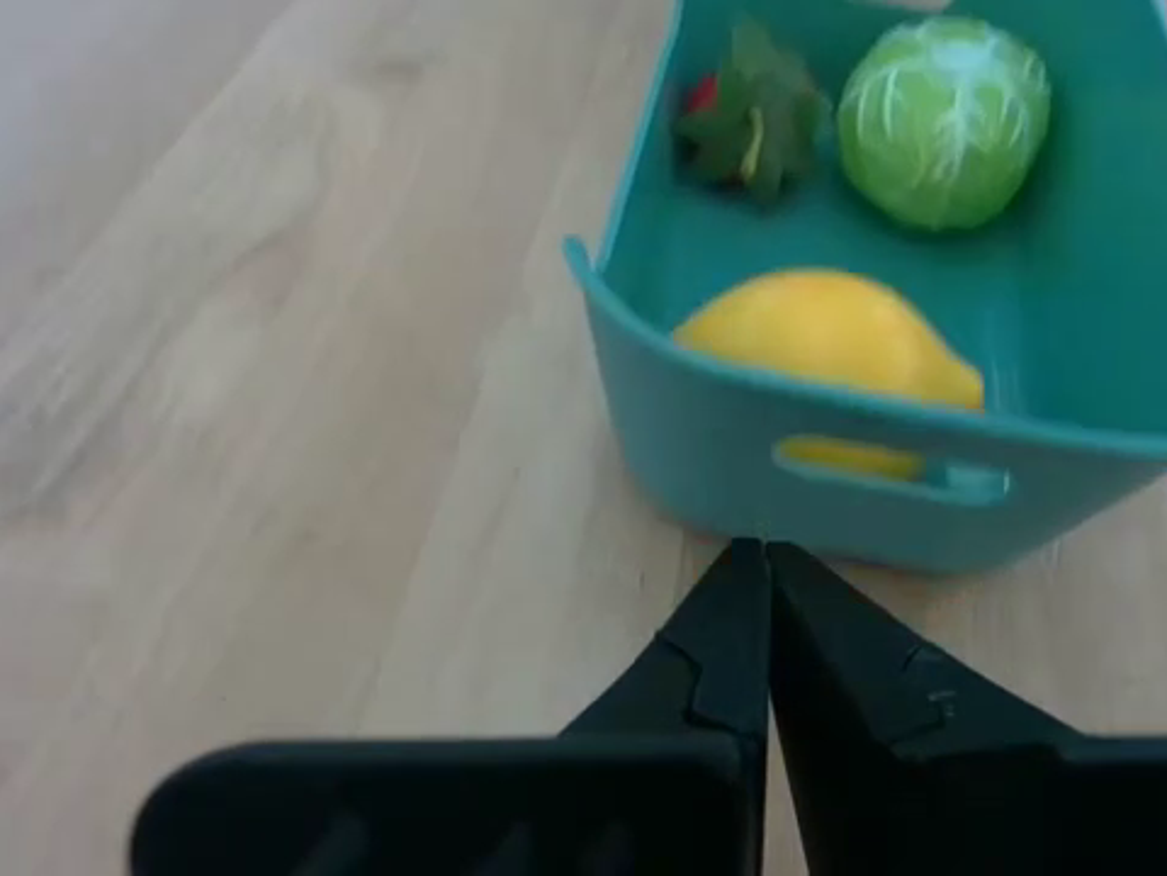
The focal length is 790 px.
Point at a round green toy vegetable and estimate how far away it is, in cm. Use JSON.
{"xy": [944, 108], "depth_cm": 17.4}
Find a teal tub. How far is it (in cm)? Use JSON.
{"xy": [1100, 300], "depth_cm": 15.8}
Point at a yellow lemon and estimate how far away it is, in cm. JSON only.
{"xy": [815, 324], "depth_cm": 13.9}
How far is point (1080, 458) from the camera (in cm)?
10.4
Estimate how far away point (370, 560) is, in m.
0.14
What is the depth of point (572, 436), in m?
0.16
